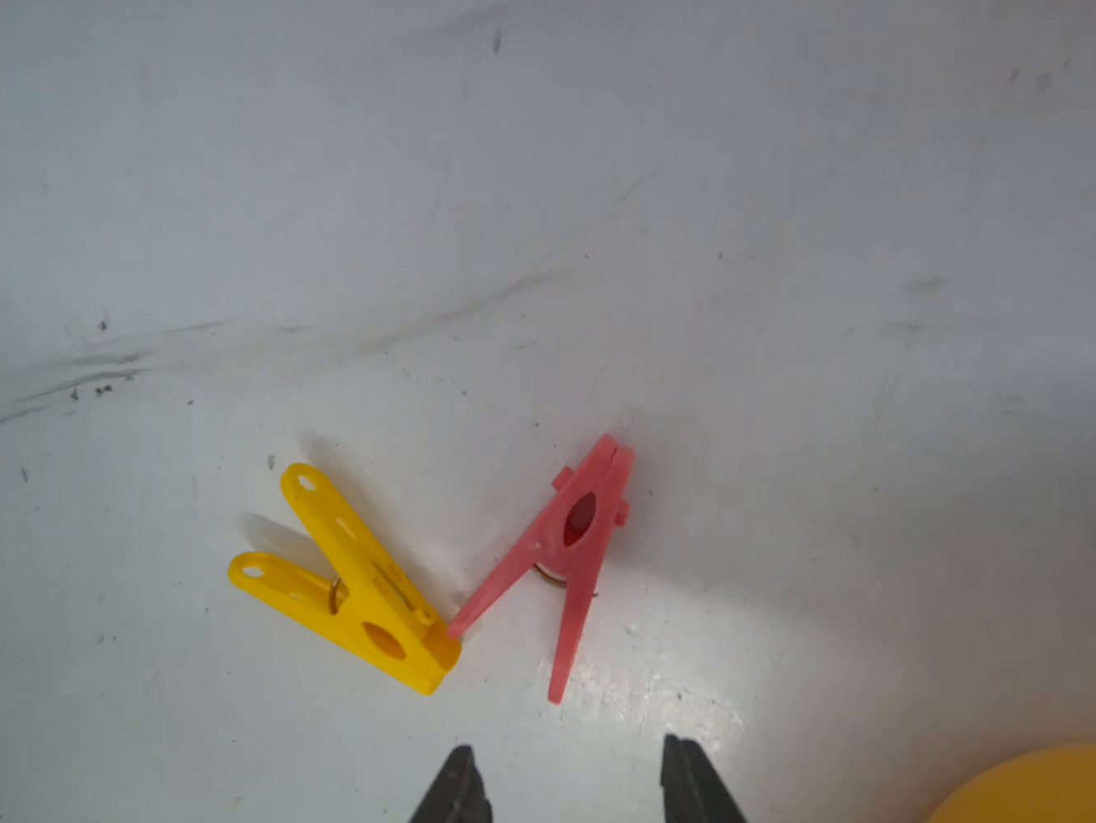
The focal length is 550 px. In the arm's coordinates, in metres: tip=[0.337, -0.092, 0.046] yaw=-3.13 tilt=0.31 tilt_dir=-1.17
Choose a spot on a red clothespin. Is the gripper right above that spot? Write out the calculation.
Red clothespin: at (563, 543)
Going straight down, the gripper lands at: (570, 666)
Offset right in the image ≈ -0.002 m
Offset up in the image ≈ 0.028 m
Image right, in the arm's axes = (cos(yaw), sin(yaw)) = (cos(-3.13), sin(-3.13)) = (-1.000, -0.012)
Image up, in the arm's axes = (-sin(yaw), cos(yaw)) = (0.012, -1.000)
Move = offset right × image right + offset up × image up = -0.002 × (-1.000, -0.012) + 0.028 × (0.012, -1.000) = (0.002, -0.028) m
Target = tip + move = (0.337, -0.092) + (0.002, -0.028) = (0.339, -0.120) m
Length of the move = √(0.002² + (-0.028)²) = 0.028 m
Lined up (within 0.02 m)? 0.028 ≥ 0.02, so no
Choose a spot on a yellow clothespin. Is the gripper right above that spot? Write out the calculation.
Yellow clothespin: at (371, 612)
Going straight down, the gripper lands at: (570, 666)
Offset right in the image ≈ -0.045 m
Offset up in the image ≈ 0.012 m
Image right, in the arm's axes = (cos(yaw), sin(yaw)) = (cos(-3.13), sin(-3.13)) = (-1.000, -0.012)
Image up, in the arm's axes = (-sin(yaw), cos(yaw)) = (0.012, -1.000)
Move = offset right × image right + offset up × image up = -0.045 × (-1.000, -0.012) + 0.012 × (0.012, -1.000) = (0.045, -0.011) m
Target = tip + move = (0.337, -0.092) + (0.045, -0.011) = (0.382, -0.103) m
Length of the move = √(0.045² + (-0.011)²) = 0.046 m
Lined up (within 0.02 m)? 0.046 ≥ 0.02, so no
